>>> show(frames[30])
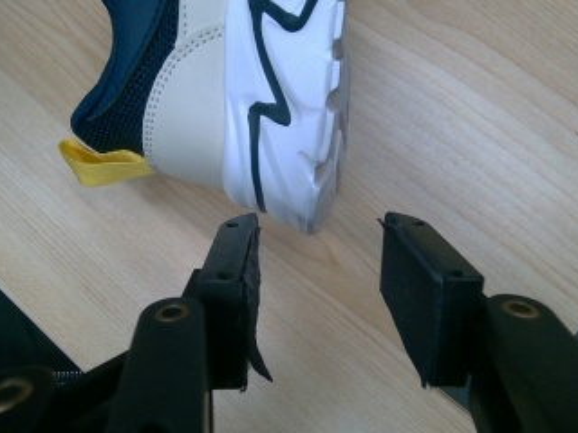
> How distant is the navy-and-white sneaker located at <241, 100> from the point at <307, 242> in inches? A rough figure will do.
3
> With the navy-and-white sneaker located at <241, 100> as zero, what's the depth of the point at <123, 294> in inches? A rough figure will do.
3
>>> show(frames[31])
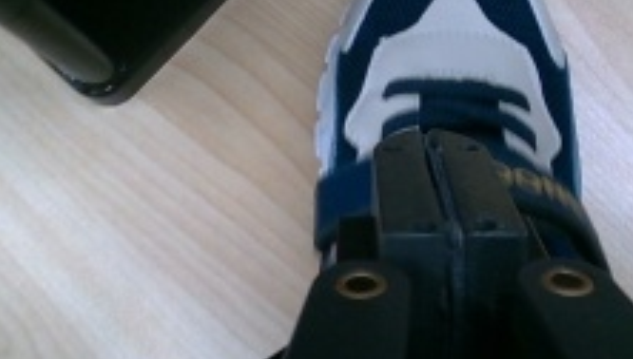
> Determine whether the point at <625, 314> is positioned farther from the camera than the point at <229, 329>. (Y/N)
N
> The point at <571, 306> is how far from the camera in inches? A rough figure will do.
3
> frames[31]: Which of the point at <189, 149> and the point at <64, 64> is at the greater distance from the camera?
point at <189, 149>
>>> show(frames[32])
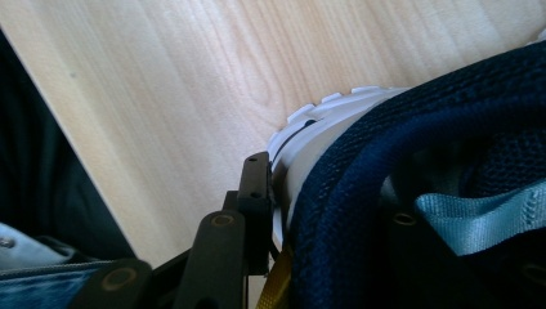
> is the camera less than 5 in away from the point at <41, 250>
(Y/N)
N
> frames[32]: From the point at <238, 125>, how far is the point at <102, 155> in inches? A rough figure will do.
3
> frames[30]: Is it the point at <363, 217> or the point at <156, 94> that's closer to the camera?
point at <156, 94>
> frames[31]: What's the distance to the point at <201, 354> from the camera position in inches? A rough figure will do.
9
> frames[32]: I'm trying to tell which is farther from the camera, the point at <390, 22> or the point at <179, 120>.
point at <179, 120>
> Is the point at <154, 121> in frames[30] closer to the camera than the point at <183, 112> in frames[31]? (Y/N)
Y
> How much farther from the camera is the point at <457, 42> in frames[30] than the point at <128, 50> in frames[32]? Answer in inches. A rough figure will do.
2
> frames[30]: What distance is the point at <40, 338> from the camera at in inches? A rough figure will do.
9
